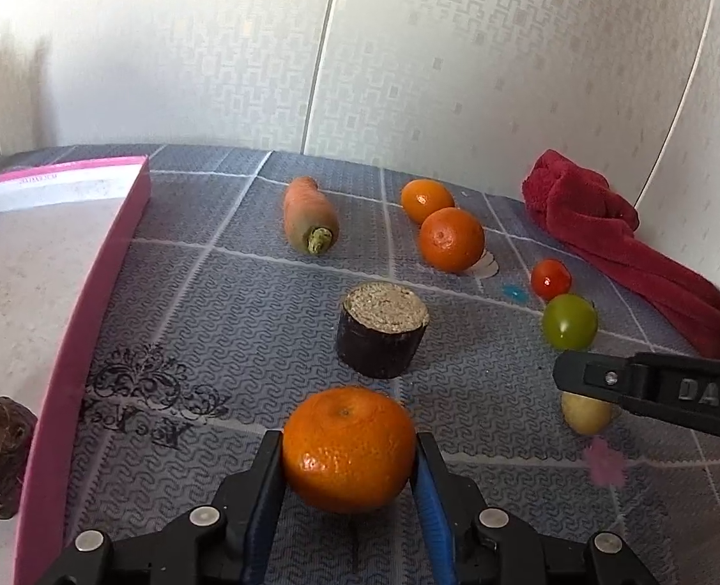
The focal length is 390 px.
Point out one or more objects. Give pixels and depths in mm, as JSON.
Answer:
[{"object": "orange mandarin", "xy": [348, 448], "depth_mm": 94}, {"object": "pink-rimmed tray", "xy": [94, 303], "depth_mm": 136}]

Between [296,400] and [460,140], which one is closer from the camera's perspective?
[296,400]

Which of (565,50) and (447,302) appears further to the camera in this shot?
(565,50)

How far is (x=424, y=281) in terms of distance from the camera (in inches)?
8.91

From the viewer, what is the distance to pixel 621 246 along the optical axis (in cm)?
27.6

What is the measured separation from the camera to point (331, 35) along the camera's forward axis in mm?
295

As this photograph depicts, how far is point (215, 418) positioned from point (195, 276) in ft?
0.28

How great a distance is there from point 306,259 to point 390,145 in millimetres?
201

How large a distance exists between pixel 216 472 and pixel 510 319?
0.579 feet

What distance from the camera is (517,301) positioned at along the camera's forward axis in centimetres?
23.3

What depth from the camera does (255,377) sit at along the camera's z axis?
14.8cm

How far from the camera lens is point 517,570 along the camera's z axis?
0.176 feet

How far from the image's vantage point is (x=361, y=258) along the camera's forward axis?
23.1cm

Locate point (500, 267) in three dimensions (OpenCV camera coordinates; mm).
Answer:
(99, -19, 266)

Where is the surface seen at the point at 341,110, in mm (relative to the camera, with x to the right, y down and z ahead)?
(-16, -172, 342)

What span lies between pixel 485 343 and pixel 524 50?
0.962 feet

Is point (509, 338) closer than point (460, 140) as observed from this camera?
Yes

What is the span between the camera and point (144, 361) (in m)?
0.14
